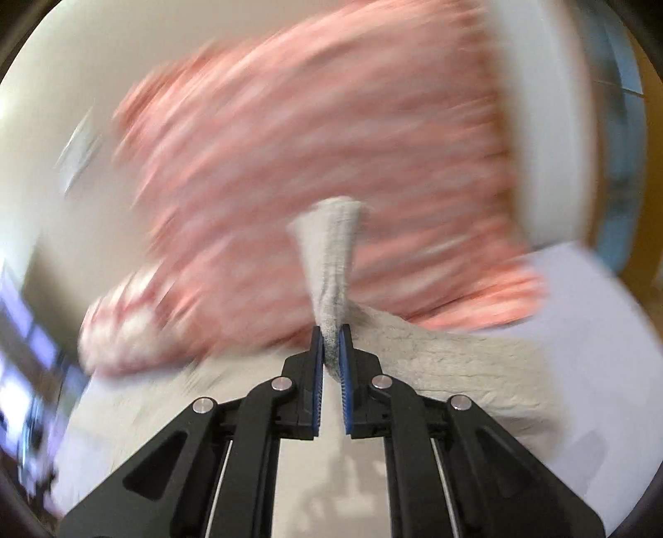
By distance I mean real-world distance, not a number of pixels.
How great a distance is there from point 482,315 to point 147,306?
0.477 meters

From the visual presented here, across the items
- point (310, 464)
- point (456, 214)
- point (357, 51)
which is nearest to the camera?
point (357, 51)

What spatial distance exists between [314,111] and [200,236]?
0.175 metres

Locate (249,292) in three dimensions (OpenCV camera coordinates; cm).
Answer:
(-9.1, 2.5, 27.9)

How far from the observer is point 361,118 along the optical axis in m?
0.194

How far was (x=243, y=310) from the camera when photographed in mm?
291

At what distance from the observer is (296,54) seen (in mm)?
168

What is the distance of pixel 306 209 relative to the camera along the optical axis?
0.777 feet

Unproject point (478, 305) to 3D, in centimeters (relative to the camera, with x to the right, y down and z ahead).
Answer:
(18.6, 4.4, 27.9)

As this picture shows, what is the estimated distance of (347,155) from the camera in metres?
0.211

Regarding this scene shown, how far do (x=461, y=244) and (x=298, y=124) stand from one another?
22.6 cm

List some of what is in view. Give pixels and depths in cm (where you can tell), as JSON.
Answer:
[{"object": "grey sock", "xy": [332, 257]}, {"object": "blurred pink spotted pillow", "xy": [332, 137], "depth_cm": 20.3}]

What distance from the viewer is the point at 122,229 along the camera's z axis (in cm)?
37.0

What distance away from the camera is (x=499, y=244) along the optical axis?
0.972ft

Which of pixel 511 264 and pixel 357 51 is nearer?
pixel 357 51

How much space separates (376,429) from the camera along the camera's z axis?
0.063 meters

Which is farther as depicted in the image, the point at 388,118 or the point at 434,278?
the point at 434,278

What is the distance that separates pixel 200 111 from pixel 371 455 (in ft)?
1.222
